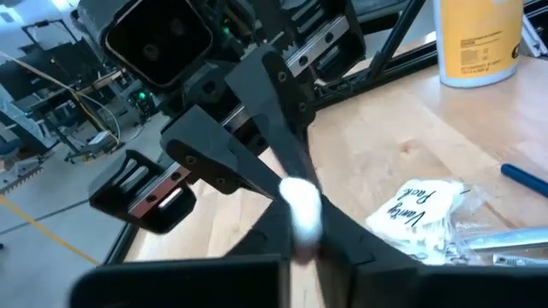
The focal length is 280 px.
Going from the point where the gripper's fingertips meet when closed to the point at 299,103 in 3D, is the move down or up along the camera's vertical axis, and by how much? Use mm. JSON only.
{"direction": "up", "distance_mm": 50}

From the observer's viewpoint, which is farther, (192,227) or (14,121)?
(14,121)

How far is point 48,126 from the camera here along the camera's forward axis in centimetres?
389.0

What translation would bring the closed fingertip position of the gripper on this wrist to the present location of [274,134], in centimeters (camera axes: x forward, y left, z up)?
(1.2, 1.1, 2.9)

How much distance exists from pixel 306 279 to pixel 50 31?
5.606 meters

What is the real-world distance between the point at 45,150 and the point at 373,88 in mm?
6074

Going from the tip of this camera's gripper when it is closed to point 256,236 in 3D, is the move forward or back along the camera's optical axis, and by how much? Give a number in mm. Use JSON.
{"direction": "back", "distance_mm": 39}

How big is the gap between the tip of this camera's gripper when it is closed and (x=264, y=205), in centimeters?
30.2

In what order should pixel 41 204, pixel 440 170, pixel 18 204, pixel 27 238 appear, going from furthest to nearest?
pixel 18 204
pixel 41 204
pixel 27 238
pixel 440 170

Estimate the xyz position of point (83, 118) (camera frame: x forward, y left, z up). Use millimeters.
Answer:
(4298, 3015, 599)

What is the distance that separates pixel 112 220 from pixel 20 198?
8.457 ft

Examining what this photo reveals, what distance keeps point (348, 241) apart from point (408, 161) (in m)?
0.334

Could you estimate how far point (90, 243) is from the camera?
221.8 cm

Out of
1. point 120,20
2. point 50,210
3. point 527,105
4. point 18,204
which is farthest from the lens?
point 18,204

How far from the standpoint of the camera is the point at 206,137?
0.134 m

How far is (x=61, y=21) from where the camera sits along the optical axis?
14.145 feet

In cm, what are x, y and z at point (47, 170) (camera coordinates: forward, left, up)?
(436.9, 364.2, -22.1)

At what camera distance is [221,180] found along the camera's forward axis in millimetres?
162

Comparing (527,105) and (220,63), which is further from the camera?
(527,105)

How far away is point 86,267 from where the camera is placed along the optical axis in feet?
6.451

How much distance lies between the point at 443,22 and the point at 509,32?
8.5 cm

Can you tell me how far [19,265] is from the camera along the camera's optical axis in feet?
7.735

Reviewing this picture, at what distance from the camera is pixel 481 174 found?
0.995ft

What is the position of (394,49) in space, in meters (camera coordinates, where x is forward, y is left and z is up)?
(0.530, -0.227, 0.207)

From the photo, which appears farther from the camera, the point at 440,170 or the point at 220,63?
the point at 440,170

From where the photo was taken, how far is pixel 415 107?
45.3 centimetres

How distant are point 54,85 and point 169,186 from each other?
4719 mm
